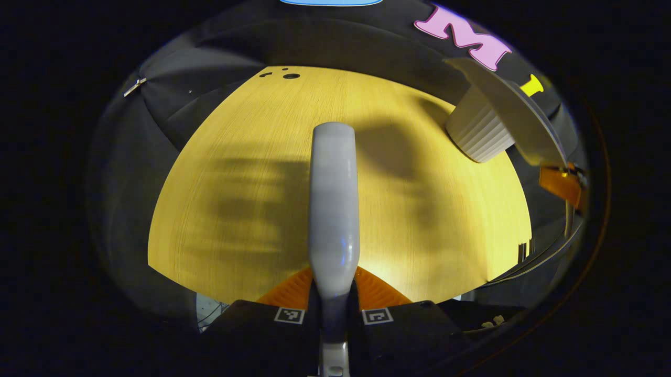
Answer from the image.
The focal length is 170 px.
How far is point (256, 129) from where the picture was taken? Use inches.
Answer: 11.1in
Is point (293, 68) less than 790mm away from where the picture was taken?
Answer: Yes
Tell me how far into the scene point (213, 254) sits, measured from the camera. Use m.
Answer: 0.177m
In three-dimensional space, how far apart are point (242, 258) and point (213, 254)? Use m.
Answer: 0.050m
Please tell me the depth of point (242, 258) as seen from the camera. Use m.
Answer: 0.186m
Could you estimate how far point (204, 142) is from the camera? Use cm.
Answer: 25.3cm
